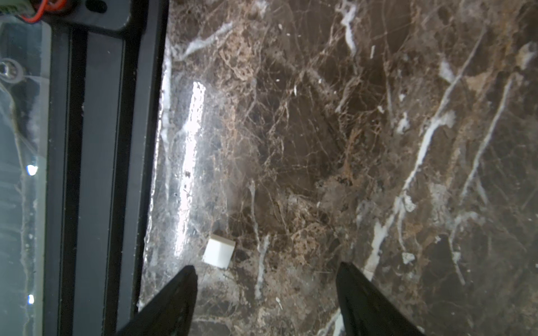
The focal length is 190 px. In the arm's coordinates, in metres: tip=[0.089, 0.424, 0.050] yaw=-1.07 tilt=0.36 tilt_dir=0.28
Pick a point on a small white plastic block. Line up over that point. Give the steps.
Small white plastic block: pixel (219, 250)
Where the gripper would land: (265, 236)
Error right in the image: about -0.031 m
Error up in the image: about -0.005 m
Image right, in the arm's axes = (cos(yaw), sin(yaw)) = (cos(-1.07), sin(-1.07)) = (0.480, -0.877)
Image up, in the arm's axes = (-sin(yaw), cos(yaw)) = (0.877, 0.480)
Move = error right * image right + error up * image up = -0.031 * (0.480, -0.877) + (-0.005) * (0.877, 0.480) = (-0.019, 0.025) m
Goal = tip + move = (0.089, 0.424) + (-0.019, 0.025) = (0.070, 0.449) m
Distance to move = sqrt((-0.019)^2 + 0.025^2) = 0.031 m
Already lined up (within 0.02 m)? 0.031 >= 0.02, so no
